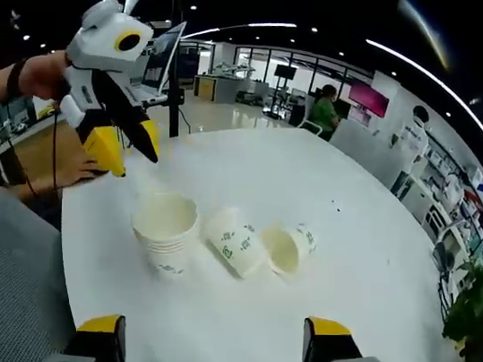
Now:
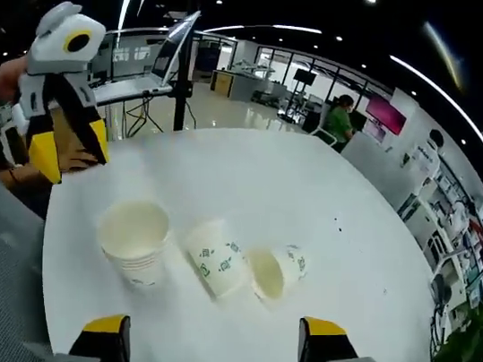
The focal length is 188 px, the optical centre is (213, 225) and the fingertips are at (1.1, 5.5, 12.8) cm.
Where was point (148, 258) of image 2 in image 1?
[179, 241]
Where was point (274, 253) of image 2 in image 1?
[288, 230]
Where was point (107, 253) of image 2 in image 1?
[142, 236]
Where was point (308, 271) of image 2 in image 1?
[317, 245]
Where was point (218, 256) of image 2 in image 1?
[238, 237]
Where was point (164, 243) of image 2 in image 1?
[193, 226]
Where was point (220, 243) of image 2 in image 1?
[238, 226]
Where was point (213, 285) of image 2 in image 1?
[236, 264]
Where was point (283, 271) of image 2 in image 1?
[296, 244]
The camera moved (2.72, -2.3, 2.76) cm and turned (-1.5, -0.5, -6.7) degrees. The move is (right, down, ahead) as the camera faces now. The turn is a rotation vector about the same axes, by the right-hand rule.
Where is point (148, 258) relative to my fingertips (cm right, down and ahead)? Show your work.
Same point in image 1: (179, 241)
Lens distortion: too large to triangulate
Estimated depth ~ 15.8 cm
Right of the camera ~ -5.8 cm
Down from the camera ~ 2.9 cm
Offset = (right, down, depth) - fingertips = (-5.8, 2.9, 15.8) - (1.1, 5.5, 12.8) = (-6.9, -2.6, 3.0) cm
Between the fingers? no
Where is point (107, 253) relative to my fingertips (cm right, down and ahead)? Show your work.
Same point in image 1: (142, 236)
Lens distortion: too large to triangulate
Estimated depth ~ 14.6 cm
Right of the camera ~ -9.4 cm
Down from the camera ~ 2.4 cm
Offset = (right, down, depth) - fingertips = (-9.4, 2.4, 14.6) - (1.1, 5.5, 12.8) = (-10.5, -3.1, 1.8) cm
Between the fingers? no
